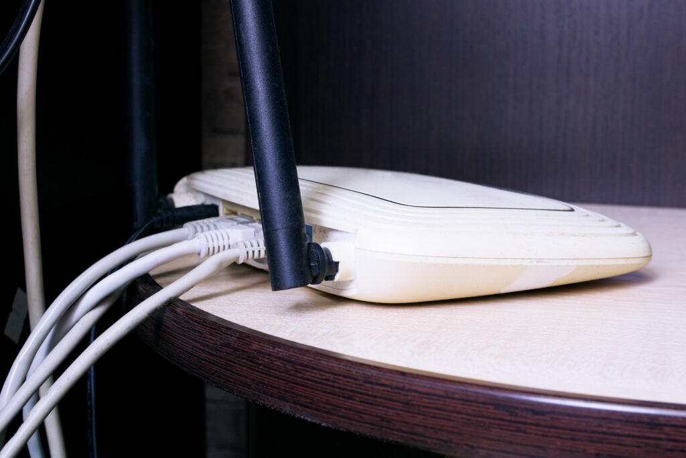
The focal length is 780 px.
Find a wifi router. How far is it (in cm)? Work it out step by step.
Pixel: (435, 235)
Endpoints: (175, 197), (648, 259)
Span in the image = √((648 - 175)² + (259 - 197)²) = 477 px
Physical span ≈ 19.0 cm
Depth = focal length × physical span / span in the image = 780 × 19.0 / 477 = 31.1 cm
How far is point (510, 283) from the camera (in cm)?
31.0
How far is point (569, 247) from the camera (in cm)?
31.6
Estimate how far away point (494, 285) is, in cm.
30.7
